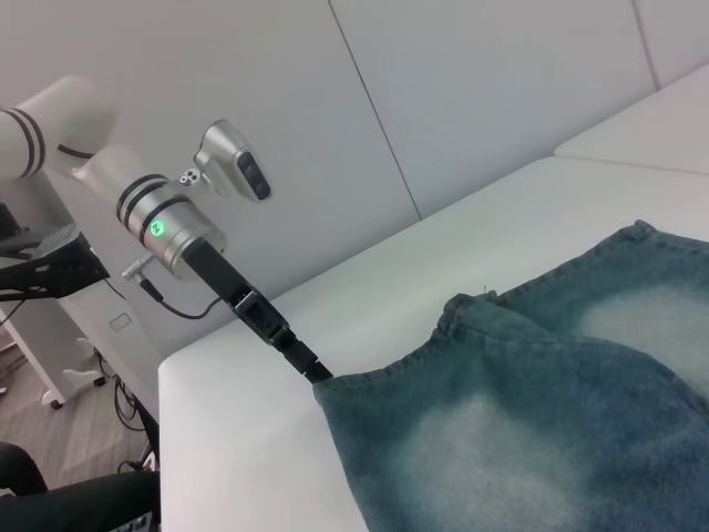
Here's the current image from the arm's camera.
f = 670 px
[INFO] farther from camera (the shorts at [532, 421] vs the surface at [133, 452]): the surface at [133, 452]
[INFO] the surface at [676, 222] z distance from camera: 59cm
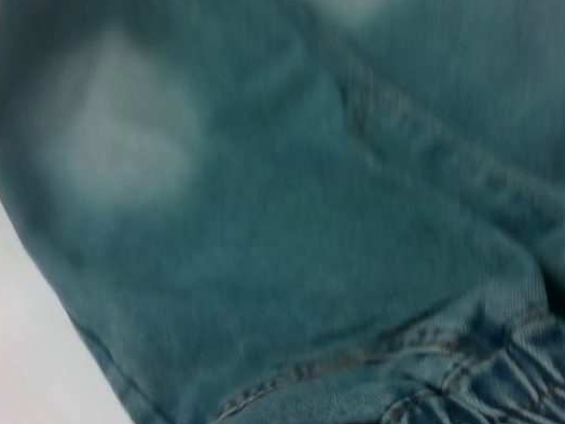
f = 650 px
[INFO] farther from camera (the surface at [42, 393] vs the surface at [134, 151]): the surface at [134, 151]
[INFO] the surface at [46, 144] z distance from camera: 41cm
